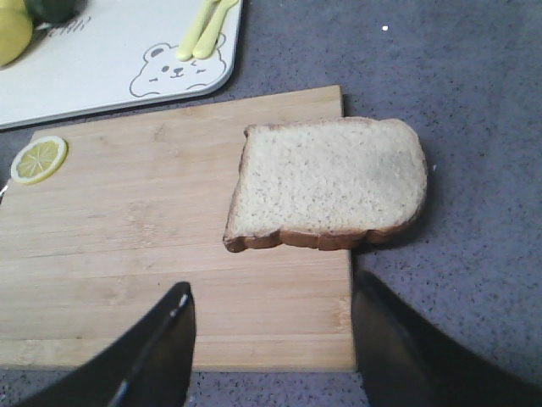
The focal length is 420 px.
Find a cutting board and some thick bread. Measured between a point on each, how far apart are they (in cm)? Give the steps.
Cutting board: pixel (127, 222), depth ≈ 34.5 cm
Thick bread: pixel (334, 184), depth ≈ 29.5 cm
Gap in the image plane ≈ 16.6 cm
Depth gap = 34.5 - 29.5 = 5.0 cm
Total distance = sqrt(gap in the image plane^2 + depth gap^2) = sqrt(16.6^2 + 5.0^2) = 17.3 cm
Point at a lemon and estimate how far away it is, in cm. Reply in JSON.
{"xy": [40, 158], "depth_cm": 41.4}
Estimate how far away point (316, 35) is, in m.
0.453
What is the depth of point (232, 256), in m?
0.303
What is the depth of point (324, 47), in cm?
43.6
